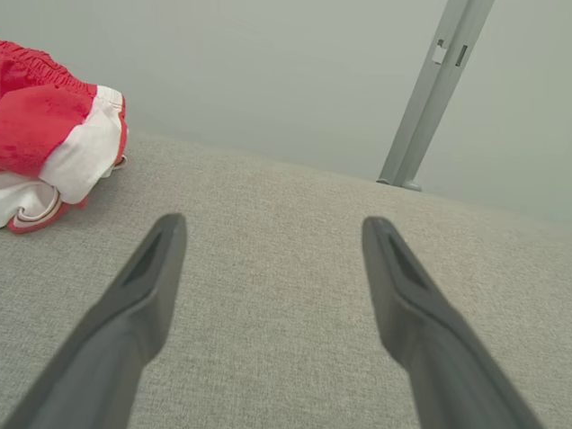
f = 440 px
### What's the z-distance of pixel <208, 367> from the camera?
Looks like 24.0 cm.

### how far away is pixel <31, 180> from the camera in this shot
Roughly 28.4 cm from the viewpoint.

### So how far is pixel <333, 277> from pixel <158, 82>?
My estimate is 54.8 cm.

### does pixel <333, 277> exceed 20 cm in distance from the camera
Yes

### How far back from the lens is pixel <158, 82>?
It's about 73.1 cm away.

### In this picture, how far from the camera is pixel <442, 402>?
Around 6.8 cm.

